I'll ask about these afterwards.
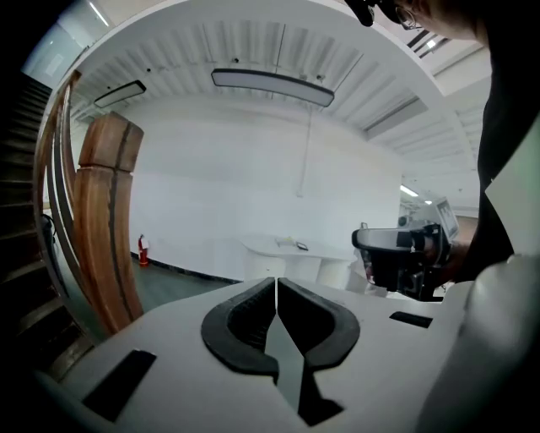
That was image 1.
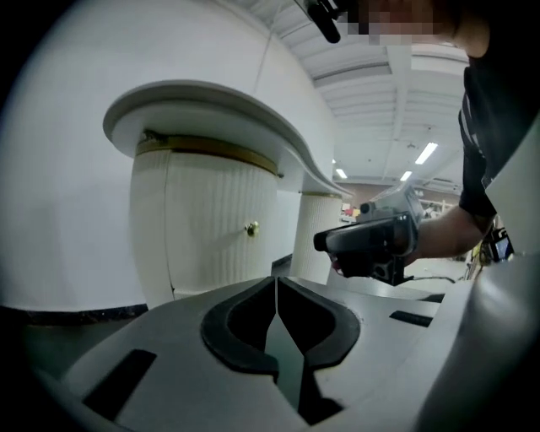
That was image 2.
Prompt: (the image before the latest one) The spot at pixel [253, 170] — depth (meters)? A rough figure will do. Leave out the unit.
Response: 1.5

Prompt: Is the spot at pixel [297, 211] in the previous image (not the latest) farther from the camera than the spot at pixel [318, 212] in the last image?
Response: Yep

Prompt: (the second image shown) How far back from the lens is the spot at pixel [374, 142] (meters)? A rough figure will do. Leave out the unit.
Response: 2.5

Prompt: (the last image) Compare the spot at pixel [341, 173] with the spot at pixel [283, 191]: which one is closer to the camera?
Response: spot at pixel [283, 191]

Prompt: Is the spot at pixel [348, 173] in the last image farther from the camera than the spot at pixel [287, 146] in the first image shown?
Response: Yep

